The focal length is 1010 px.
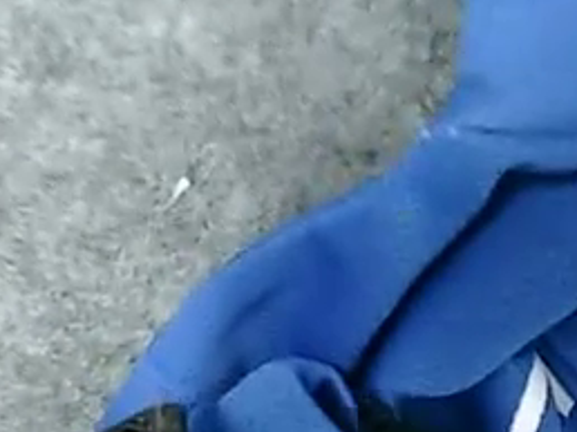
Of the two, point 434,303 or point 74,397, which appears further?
point 74,397

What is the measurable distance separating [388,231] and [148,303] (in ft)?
0.16

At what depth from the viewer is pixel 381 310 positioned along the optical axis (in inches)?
5.27

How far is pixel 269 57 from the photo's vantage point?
0.15 meters

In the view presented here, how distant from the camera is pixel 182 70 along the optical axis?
15.2 centimetres

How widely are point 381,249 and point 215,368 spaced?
27 mm

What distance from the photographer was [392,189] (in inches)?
5.08

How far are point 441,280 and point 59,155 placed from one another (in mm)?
61

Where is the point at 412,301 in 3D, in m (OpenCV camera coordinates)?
(0.016, 0.011, 0.135)

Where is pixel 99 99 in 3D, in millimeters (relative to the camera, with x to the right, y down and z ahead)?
(-28, -17, 152)

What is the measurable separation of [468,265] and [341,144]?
0.03m

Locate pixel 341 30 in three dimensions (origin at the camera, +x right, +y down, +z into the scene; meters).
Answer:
(0.008, -0.027, 0.152)

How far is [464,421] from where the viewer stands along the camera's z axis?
14.8 centimetres

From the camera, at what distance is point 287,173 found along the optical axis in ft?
0.52

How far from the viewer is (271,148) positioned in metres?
0.16

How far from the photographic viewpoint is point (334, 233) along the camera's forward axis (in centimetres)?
13.1

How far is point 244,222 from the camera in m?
0.16
